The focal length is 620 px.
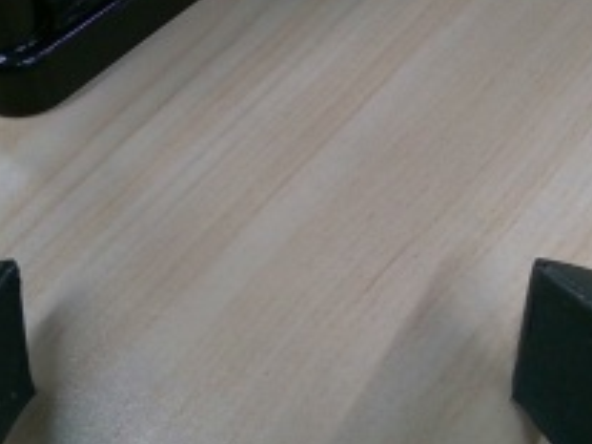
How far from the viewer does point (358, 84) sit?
13.9 cm

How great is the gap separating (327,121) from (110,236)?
0.167 ft

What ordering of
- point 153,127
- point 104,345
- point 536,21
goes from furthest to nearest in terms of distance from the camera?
point 536,21, point 153,127, point 104,345

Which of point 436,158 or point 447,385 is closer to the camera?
point 447,385

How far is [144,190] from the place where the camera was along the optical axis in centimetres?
11.8

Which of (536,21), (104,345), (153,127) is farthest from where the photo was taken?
(536,21)

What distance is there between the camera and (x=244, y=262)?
113 mm

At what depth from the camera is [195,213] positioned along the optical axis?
0.117 metres

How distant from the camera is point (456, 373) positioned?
107mm

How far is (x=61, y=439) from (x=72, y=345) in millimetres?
16

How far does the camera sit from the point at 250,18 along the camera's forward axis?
0.478ft

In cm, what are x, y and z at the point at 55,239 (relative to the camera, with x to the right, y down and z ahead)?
(-4.4, 0.3, 11.0)

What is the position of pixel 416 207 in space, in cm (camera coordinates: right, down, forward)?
(2.2, -0.3, 12.4)

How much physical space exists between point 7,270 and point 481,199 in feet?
0.290

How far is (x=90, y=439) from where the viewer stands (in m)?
0.093

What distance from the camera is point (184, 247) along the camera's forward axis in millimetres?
112

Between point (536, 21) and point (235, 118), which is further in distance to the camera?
point (536, 21)

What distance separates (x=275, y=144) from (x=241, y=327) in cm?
4.0

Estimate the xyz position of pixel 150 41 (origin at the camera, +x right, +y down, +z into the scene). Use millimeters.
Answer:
(-33, -40, 139)

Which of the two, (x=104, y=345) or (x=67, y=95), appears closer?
(x=104, y=345)

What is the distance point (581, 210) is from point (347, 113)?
0.049 meters

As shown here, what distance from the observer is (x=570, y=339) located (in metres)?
0.082
